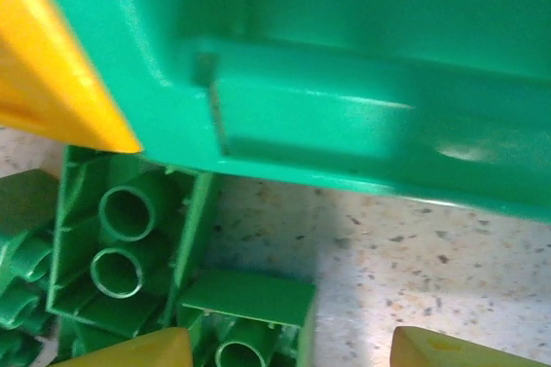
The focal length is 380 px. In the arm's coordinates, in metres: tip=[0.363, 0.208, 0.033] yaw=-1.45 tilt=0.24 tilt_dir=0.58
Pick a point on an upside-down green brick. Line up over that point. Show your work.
Upside-down green brick: at (249, 357)
Where the gripper would land: (292, 336)
Gap right in the image: about -0.011 m
Gap up in the image: about -0.008 m
Image right, in the arm's axes = (cos(yaw), sin(yaw)) = (cos(-1.45), sin(-1.45)) = (0.121, -0.993)
Image up, in the arm's axes = (-sin(yaw), cos(yaw)) = (0.993, 0.121)
Move = gap right * image right + gap up * image up = -0.011 * (0.121, -0.993) + (-0.008) * (0.993, 0.121) = (-0.009, 0.010) m
New position = tip + move = (0.363, 0.208) + (-0.009, 0.010) = (0.354, 0.218) m
Distance to move = sqrt((-0.009)^2 + 0.010^2) = 0.013 m
Lined up before the move (within 0.02 m)? 0.013 < 0.02, so yes
